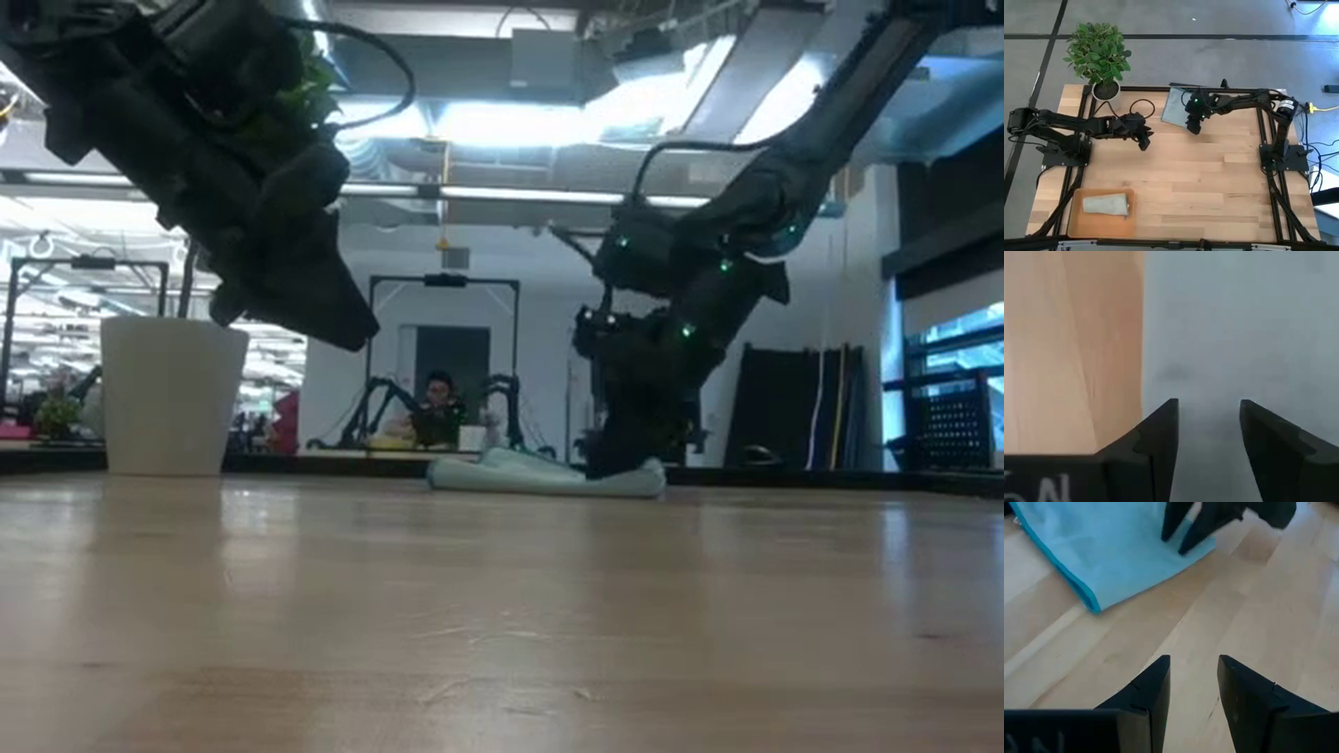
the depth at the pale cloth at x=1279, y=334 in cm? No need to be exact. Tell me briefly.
The depth is 12 cm.
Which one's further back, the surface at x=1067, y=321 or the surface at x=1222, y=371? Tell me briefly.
The surface at x=1067, y=321 sits farther back.
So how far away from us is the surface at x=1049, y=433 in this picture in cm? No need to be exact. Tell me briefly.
About 14 cm from the camera.
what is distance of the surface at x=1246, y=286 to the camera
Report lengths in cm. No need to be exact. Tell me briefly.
Estimated at 13 cm.
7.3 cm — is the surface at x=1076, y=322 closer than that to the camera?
nope
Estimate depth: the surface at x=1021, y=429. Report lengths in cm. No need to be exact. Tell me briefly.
The depth is 14 cm.
